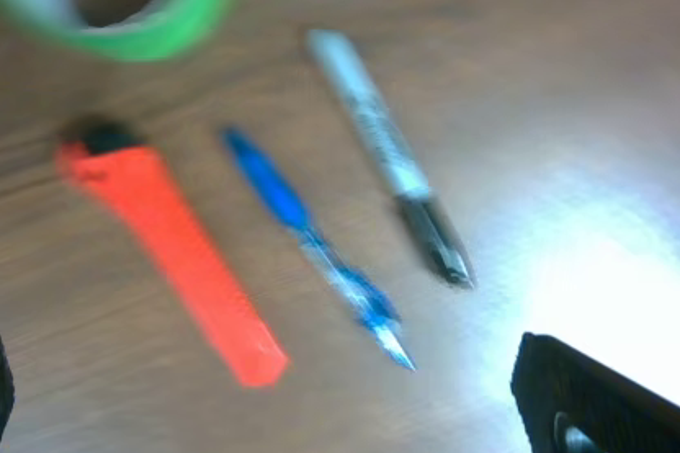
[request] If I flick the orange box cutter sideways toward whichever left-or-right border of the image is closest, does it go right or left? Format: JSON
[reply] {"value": "left"}
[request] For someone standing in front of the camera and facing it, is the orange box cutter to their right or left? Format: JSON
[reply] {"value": "right"}
